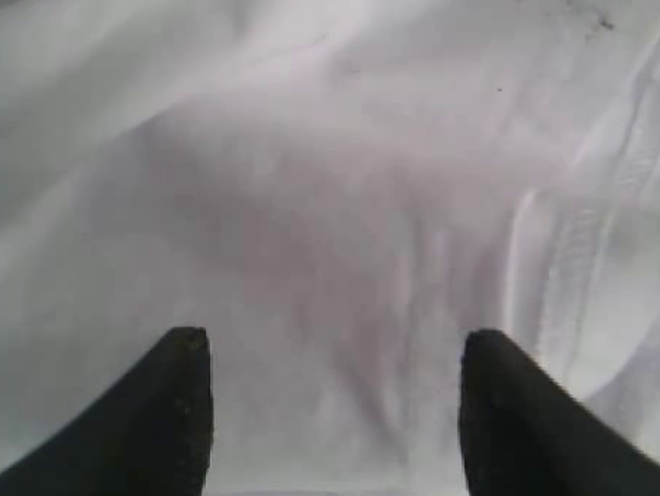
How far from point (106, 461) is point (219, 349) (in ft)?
0.328

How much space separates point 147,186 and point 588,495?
0.448 feet

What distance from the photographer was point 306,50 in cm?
17.0

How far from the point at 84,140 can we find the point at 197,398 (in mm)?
96

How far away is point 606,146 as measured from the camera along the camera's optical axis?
0.168 m

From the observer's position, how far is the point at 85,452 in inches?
3.22

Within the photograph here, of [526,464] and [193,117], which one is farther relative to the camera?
[193,117]

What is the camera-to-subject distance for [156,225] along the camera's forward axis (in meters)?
0.184

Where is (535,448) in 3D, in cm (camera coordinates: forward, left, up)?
(8.7, -2.4, -2.3)

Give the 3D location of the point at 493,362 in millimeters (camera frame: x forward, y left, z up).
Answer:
(105, -23, -16)

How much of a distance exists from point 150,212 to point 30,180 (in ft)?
0.105

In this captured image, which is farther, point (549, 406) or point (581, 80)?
point (581, 80)

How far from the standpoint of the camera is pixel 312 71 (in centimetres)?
17.2

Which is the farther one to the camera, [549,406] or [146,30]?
[146,30]

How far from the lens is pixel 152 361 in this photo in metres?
0.103

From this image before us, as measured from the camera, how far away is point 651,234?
167 millimetres

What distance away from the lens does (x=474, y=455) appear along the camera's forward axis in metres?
0.113

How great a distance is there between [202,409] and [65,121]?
0.100 metres

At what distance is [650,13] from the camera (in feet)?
0.532

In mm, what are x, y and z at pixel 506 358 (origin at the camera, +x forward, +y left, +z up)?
(106, -25, -16)
